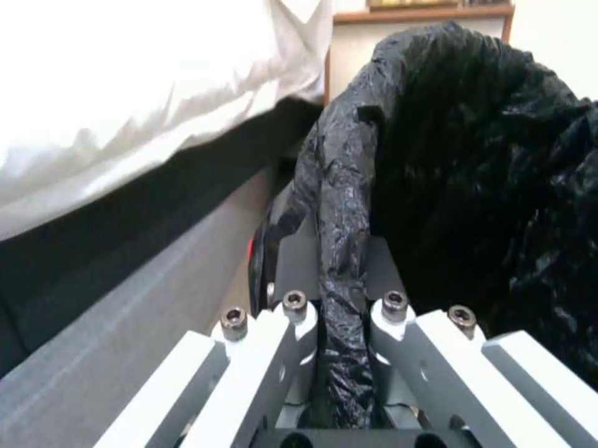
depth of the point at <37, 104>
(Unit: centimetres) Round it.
24 cm

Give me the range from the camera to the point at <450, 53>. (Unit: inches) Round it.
6 in

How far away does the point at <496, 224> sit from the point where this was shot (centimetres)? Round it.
20 cm

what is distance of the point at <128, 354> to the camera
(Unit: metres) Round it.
0.41 m

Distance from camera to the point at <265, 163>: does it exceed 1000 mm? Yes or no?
No

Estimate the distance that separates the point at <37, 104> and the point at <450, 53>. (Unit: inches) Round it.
12 in

